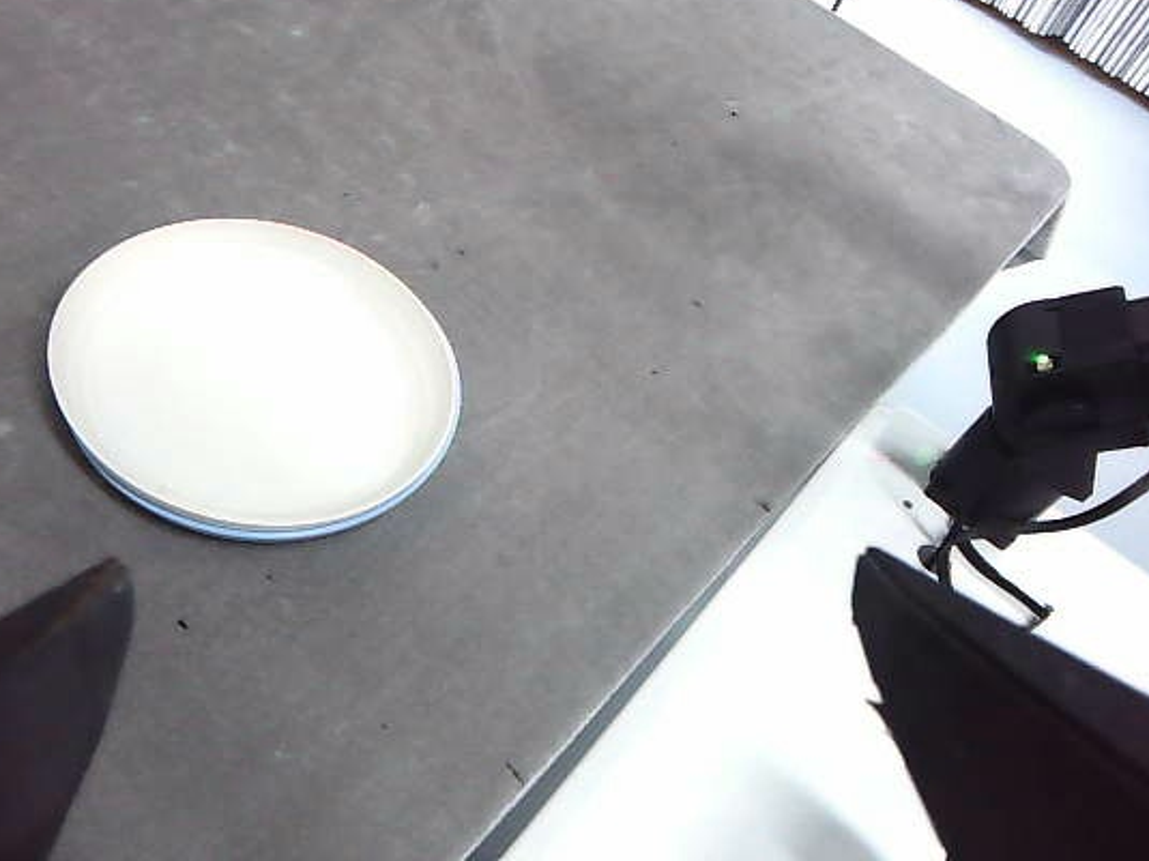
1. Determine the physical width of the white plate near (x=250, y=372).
0.210 meters
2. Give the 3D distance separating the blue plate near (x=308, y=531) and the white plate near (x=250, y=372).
0.105 meters
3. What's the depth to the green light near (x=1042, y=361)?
0.512 meters
